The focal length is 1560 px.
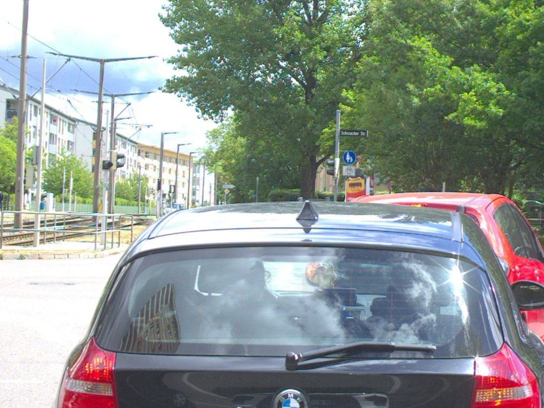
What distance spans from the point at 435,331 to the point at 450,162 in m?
46.4

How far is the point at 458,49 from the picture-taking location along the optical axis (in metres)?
50.8

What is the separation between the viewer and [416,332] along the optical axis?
4.92m

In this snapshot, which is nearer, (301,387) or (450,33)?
(301,387)

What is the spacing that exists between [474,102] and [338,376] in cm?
4040

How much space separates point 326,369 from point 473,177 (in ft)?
145

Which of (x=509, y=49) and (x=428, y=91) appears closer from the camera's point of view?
(x=428, y=91)

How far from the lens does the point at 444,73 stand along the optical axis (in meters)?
44.9

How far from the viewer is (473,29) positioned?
4889cm

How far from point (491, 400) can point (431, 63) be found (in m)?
46.9

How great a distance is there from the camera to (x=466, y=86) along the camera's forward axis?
147 feet

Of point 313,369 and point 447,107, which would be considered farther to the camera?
point 447,107

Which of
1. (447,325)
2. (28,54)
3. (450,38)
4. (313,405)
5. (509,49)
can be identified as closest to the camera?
(313,405)

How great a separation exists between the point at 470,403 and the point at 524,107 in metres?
39.7

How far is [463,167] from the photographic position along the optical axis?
50.8m

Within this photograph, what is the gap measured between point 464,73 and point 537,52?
2.39 metres

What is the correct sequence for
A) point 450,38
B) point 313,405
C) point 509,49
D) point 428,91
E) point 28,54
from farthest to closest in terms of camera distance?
point 28,54 → point 509,49 → point 450,38 → point 428,91 → point 313,405

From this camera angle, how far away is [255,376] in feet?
14.3

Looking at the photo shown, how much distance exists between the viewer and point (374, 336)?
495 cm

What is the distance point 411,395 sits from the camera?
437 centimetres

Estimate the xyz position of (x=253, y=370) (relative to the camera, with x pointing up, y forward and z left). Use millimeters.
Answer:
(-468, 4419, 51)

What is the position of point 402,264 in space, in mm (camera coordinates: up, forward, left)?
(-176, 4617, -387)

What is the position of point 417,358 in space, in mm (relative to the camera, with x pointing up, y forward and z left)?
(-444, 4505, -418)
